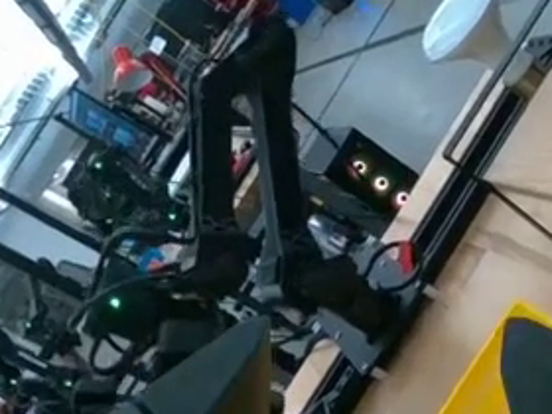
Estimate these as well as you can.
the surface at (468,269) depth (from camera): 648 millimeters
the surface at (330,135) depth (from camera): 2653 millimeters
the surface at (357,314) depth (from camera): 695 millimeters
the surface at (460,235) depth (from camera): 694 millimeters
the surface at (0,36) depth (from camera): 4477 millimeters
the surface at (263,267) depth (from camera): 687 millimeters
